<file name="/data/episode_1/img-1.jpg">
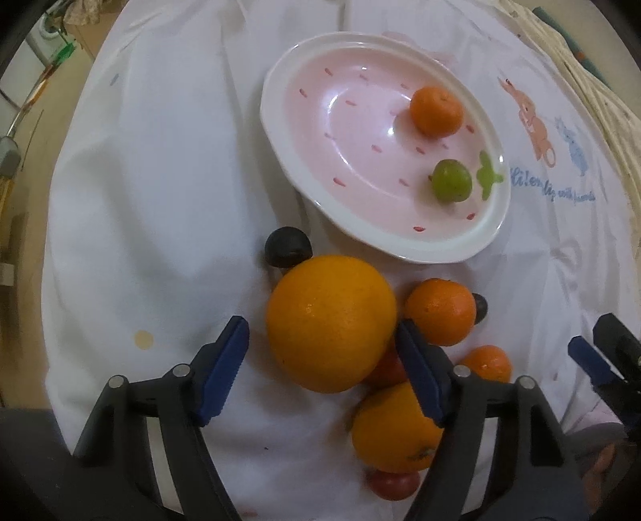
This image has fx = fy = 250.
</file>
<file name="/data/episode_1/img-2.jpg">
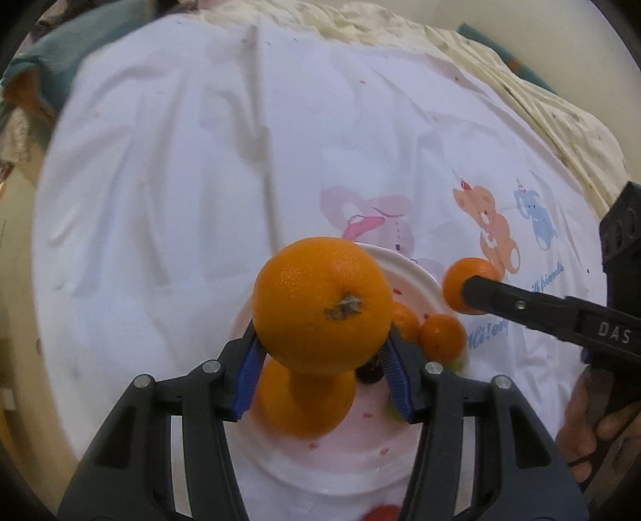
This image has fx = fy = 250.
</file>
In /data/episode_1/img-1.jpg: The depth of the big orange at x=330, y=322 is 89 millimetres.
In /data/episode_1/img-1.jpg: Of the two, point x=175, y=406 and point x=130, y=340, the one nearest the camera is point x=175, y=406.
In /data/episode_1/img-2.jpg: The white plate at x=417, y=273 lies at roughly 200 millimetres from the camera.
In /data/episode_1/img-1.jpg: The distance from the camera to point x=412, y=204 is 156 millimetres.
